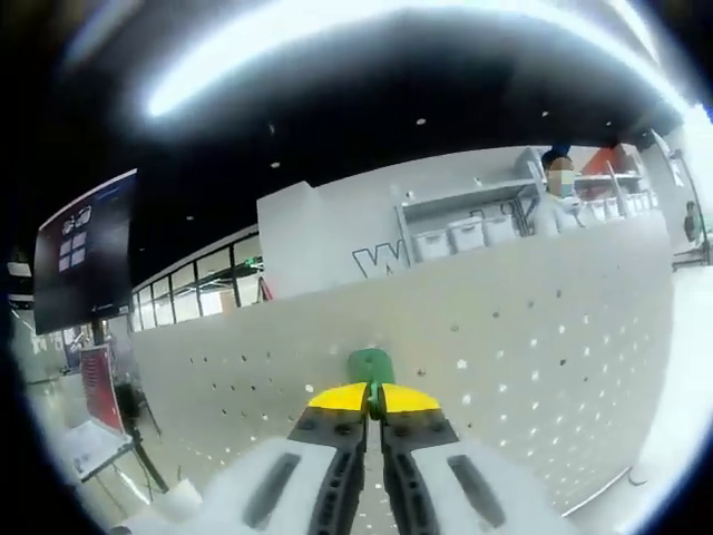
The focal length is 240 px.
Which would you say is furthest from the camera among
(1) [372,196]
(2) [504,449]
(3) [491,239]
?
(1) [372,196]

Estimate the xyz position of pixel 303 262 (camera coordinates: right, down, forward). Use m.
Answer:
(-0.779, -0.127, 2.656)

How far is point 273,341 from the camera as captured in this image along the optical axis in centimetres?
15.0

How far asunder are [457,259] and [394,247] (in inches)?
99.86

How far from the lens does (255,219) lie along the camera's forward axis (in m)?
3.231

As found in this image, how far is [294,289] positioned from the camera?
2637mm

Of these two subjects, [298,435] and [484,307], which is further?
[484,307]

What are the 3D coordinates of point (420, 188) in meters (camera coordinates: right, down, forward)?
(0.592, -1.006, 2.637)

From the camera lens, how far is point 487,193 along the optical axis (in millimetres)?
2106

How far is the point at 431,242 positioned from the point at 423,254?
0.430ft

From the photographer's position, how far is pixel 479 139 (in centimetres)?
242.8

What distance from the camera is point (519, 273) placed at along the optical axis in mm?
126

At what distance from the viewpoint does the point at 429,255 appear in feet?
6.583

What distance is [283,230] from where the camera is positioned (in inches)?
106.80

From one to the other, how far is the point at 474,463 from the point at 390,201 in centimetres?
279.3

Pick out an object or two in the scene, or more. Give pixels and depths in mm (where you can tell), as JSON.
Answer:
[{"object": "dark wall screen", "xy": [84, 251]}, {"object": "long bright light strip", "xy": [292, 20]}, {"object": "green plastic hook assembly", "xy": [370, 366], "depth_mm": 120}]

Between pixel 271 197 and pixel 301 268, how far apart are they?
1.056 meters

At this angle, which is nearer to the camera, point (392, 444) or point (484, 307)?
point (392, 444)
